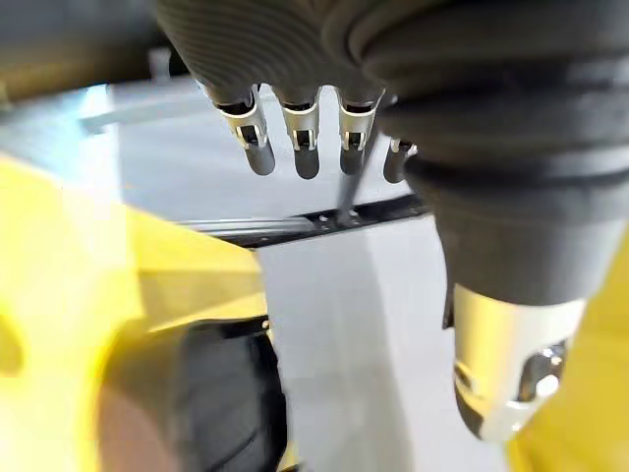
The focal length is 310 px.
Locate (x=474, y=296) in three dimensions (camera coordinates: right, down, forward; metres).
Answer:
(0.035, 0.010, 0.071)

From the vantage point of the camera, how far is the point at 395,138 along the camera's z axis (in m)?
0.070

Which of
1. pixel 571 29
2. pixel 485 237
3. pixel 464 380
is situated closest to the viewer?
pixel 571 29

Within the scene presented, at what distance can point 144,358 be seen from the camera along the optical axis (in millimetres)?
129

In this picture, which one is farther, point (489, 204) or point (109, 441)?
point (109, 441)

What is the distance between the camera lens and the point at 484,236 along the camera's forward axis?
6.1 centimetres

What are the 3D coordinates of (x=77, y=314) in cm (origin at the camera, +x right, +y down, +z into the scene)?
(-9.7, 2.4, 12.2)

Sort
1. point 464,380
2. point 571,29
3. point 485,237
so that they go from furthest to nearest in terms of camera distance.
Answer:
point 464,380, point 485,237, point 571,29

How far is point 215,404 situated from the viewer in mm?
133

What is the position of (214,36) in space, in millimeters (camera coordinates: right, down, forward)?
(-26, -53, 76)

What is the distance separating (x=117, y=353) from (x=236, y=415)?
0.058m

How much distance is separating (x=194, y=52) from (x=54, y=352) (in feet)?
0.377

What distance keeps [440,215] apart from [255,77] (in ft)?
0.222

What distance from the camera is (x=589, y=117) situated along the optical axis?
4.5 cm

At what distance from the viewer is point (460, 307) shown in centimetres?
7.6

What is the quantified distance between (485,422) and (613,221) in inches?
2.54

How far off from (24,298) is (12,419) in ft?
0.133

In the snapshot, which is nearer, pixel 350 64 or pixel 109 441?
pixel 350 64

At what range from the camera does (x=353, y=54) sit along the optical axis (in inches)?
2.47

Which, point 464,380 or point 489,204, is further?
point 464,380

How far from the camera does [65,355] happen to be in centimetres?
11.5

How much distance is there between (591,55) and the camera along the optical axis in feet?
0.138

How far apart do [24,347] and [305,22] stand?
0.137 meters
